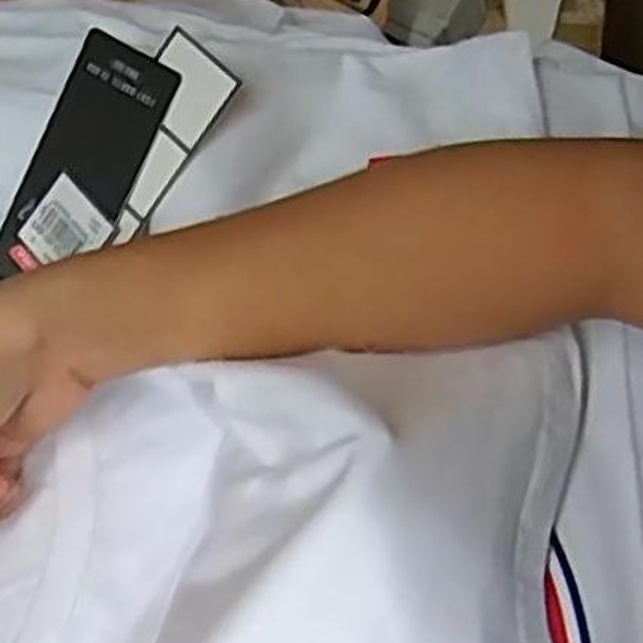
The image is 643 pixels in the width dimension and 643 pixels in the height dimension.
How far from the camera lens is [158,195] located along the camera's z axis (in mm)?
365

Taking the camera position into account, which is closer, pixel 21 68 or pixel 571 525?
pixel 571 525

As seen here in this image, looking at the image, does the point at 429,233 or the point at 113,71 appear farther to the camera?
the point at 113,71

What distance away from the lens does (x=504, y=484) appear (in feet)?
1.073

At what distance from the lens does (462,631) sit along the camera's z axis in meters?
0.295

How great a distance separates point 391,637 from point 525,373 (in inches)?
4.61

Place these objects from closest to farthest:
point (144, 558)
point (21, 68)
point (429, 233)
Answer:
point (429, 233)
point (144, 558)
point (21, 68)

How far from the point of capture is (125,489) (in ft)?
1.234

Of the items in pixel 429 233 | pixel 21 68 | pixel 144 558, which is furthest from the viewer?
pixel 21 68

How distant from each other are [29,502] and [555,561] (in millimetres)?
195

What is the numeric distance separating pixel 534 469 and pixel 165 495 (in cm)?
13.8

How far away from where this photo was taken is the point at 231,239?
335 mm

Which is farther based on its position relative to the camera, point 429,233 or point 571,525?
point 571,525

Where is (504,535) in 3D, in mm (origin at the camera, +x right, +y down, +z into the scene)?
(60, 69, 324)

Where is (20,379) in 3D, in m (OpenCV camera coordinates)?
(-0.098, 0.018, 0.323)

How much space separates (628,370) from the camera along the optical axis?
406 millimetres

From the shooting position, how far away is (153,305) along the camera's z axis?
0.329 m

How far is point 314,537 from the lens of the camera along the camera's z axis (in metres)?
0.284

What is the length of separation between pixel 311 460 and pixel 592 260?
0.382ft

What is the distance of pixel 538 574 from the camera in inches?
13.60

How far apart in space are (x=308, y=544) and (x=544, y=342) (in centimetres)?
13.6

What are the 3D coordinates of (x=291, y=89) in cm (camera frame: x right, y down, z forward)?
(-1.2, -9.3, 37.9)

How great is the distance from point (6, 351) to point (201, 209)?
0.090 m
